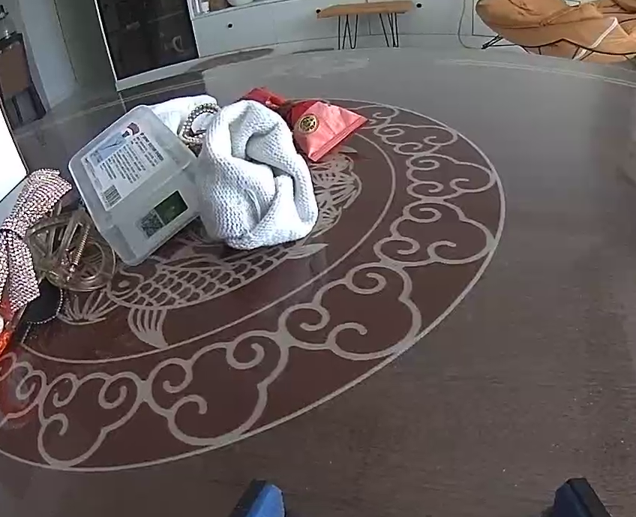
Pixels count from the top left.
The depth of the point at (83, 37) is 3764 millimeters.
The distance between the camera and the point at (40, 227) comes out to 209 millimeters.
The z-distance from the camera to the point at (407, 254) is 196 millimeters.
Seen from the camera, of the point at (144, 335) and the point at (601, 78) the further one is the point at (601, 78).
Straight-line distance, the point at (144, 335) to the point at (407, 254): 119 millimeters.
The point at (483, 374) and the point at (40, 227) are 219 millimeters apart.
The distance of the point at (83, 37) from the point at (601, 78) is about 4768 millimeters.
